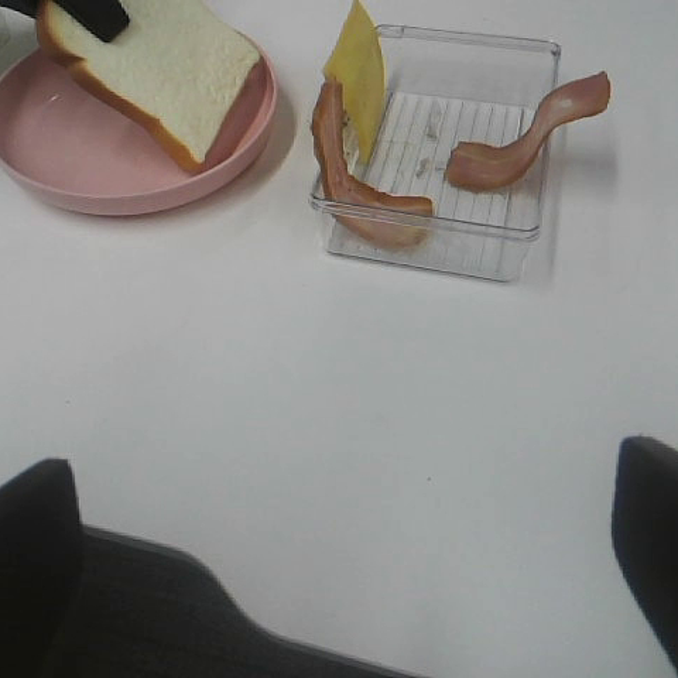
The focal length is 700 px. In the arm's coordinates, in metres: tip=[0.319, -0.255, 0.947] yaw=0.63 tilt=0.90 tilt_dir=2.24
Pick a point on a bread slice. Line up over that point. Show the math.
Bread slice: at (177, 69)
Spot straight below the gripper: (347, 639)
Gap right in the picture ≈ -0.107 m
Gap up in the picture ≈ 0.340 m
Picture right, in the arm's axes = (cos(yaw), sin(yaw)) = (cos(0.63), sin(0.63)) = (0.808, 0.589)
Picture up, in the arm's axes = (-sin(yaw), cos(yaw)) = (-0.589, 0.808)
Move = gap right * picture right + gap up * picture up = -0.107 * (0.808, 0.589) + 0.340 * (-0.589, 0.808) = (-0.287, 0.212) m
New position = tip + move = (0.319, -0.255) + (-0.287, 0.212) = (0.032, -0.043) m
Distance to move = sqrt((-0.287)^2 + 0.212^2) = 0.357 m
Lined up before the move (within 0.02 m)? 0.357 >= 0.02, so no
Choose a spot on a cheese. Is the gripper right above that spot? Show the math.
Cheese: at (356, 60)
Spot straight below the gripper: (347, 639)
Gap right in the picture ≈ 0.010 m
Gap up in the picture ≈ 0.333 m
Picture right, in the arm's axes = (cos(yaw), sin(yaw)) = (cos(0.63), sin(0.63)) = (0.808, 0.589)
Picture up, in the arm's axes = (-sin(yaw), cos(yaw)) = (-0.589, 0.808)
Move = gap right * picture right + gap up * picture up = 0.010 * (0.808, 0.589) + 0.333 * (-0.589, 0.808) = (-0.188, 0.275) m
New position = tip + move = (0.319, -0.255) + (-0.188, 0.275) = (0.131, 0.020) m
Distance to move = sqrt((-0.188)^2 + 0.275^2) = 0.333 m
Lined up (within 0.02 m)? 0.333 >= 0.02, so no
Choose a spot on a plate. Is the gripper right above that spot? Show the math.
Plate: at (68, 147)
Spot straight below the gripper: (347, 639)
Gap right in the picture ≈ -0.191 m
Gap up in the picture ≈ 0.319 m
Picture right, in the arm's axes = (cos(yaw), sin(yaw)) = (cos(0.63), sin(0.63)) = (0.808, 0.589)
Picture up, in the arm's axes = (-sin(yaw), cos(yaw)) = (-0.589, 0.808)
Move = gap right * picture right + gap up * picture up = -0.191 * (0.808, 0.589) + 0.319 * (-0.589, 0.808) = (-0.342, 0.145) m
New position = tip + move = (0.319, -0.255) + (-0.342, 0.145) = (-0.023, -0.110) m
Distance to move = sqrt((-0.342)^2 + 0.145^2) = 0.371 m
Lined up (within 0.02 m)? 0.371 >= 0.02, so no
